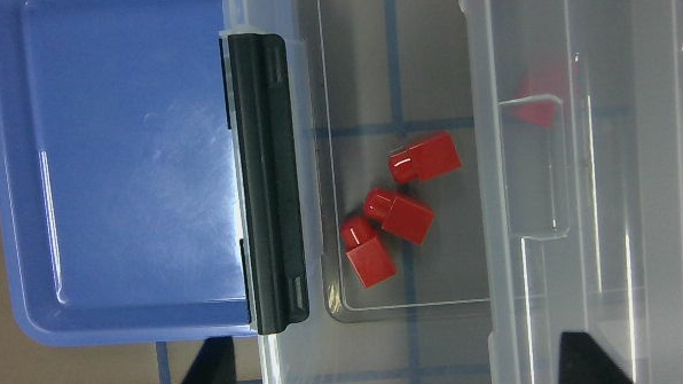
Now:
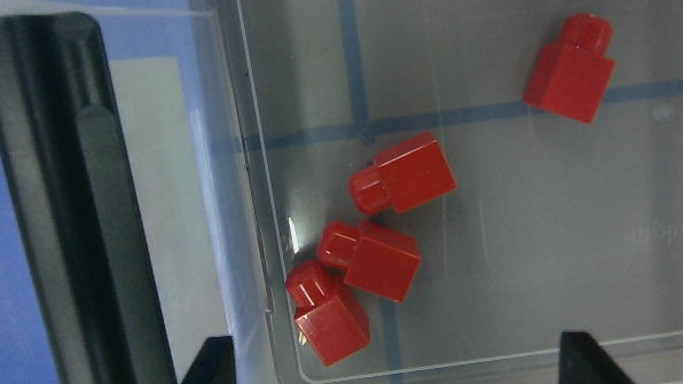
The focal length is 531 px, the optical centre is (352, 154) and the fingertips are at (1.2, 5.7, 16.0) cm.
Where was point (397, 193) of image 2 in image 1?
[422, 167]
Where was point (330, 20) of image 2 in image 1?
[381, 52]
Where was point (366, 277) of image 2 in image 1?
[397, 225]
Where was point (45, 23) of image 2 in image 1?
[261, 38]
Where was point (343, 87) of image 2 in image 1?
[386, 98]
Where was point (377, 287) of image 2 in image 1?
[404, 232]
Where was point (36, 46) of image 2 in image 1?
[257, 50]
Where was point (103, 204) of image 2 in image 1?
[277, 146]
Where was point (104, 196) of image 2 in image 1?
[278, 142]
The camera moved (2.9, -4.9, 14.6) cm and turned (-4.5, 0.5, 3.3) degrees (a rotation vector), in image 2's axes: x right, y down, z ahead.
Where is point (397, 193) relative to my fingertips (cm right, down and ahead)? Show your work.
Same point in image 1: (422, 167)
Lens distortion: small
Corrected for the turn = (422, 167) rotated by (4.5, -0.5, -3.3) degrees = (417, 121)
Disparity in y = 121 - 193 = -72 px
Pixels from centre = 121 - 154 = -33 px
Depth = (focal length * move down - pixels from centre * move ahead) / disparity = (531 * (-4.9) - (-33) * 14.6) / (-72) = (-2601.9 - (-481.8)) / (-72) = -2120.1 / (-72) = 29.4 cm
Right of the camera = (x - centre x) * depth / focal length = (397 - 352) * 29.4 / 531 = 2.5 cm
Down from the camera = (y - centre y) * depth / focal length = (193 - 154) * 29.4 / 531 = 2.2 cm
From the fingertips = (right, down, depth) - fingertips = (2.5, 2.2, 29.4) - (1.2, 5.7, 16.0) = (1.3, -3.5, 13.4) cm
Would closing now pinch that exact spot? no
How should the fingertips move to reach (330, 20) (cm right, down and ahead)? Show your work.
Same point in image 1: (381, 52)
Lens distortion: small
Corrected for the turn = (381, 52) rotated by (4.5, -0.5, -3.3) degrees = (370, 7)
Disparity in x = 370 - 330 = 40 px
Pixels from centre = 370 - 352 = 18 px
Depth = (focal length * move right - pixels from centre * move ahead) / disparity = (531 * 2.9 - 18 * 14.6) / 40 = (1539.9 - 262.8) / 40 = 1277.1 / 40 = 31.9 cm
Right of the camera = (x - centre x) * depth / focal length = (330 - 352) * 31.9 / 531 = -1.3 cm
Down from the camera = (y - centre y) * depth / focal length = (20 - 154) * 31.9 / 531 = -8.1 cm
From the fingertips = (right, down, depth) - fingertips = (-1.3, -8.1, 31.9) - (1.2, 5.7, 16.0) = (-2.5, -13.8, 15.9) cm
Would closing now pinch that exact spot? no
